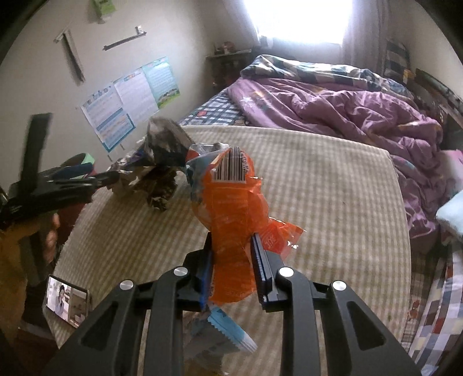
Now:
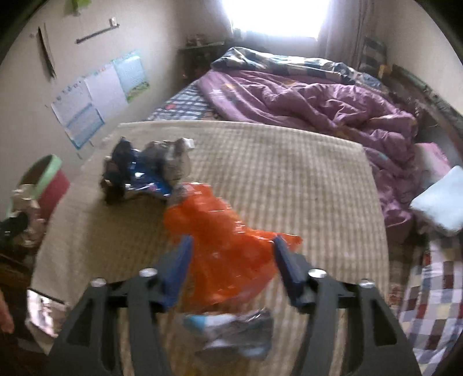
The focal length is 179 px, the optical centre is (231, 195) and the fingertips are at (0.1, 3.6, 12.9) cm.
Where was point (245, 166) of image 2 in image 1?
[276, 170]
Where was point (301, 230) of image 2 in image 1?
[329, 232]
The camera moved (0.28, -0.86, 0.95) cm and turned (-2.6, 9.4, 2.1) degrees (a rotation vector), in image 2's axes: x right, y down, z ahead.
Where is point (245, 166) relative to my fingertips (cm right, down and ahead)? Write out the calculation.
In image 1: (276, 170)
Lens distortion: small
Without the rotation = (276, 170) rotated by (2.6, -9.4, -2.1) degrees = (245, 161)
Parallax in y = 161 - 166 = -5 px, too small to triangulate
Depth by eye ~ 23.8 cm
Right of the camera = (x - centre x) * depth / focal length = (245 - 231) * 23.8 / 179 = 1.9 cm
Down from the camera = (y - centre y) * depth / focal length = (166 - 195) * 23.8 / 179 = -3.9 cm
Offset = (right, down, depth) - fingertips = (1.9, -3.9, 23.8) - (0.1, 3.6, 12.9) = (1.8, -7.5, 10.9) cm
Between the fingers? no
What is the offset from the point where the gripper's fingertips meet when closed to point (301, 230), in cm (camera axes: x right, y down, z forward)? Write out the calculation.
In image 1: (329, 232)
Lens distortion: too large to triangulate
Depth by eye ~ 18.0 cm
Right of the camera ~ 7.6 cm
Down from the camera ~ 3.7 cm
Offset = (right, down, depth) - fingertips = (7.6, 3.7, 18.0) - (0.1, 3.6, 12.9) = (7.5, 0.1, 5.1) cm
Between the fingers? no
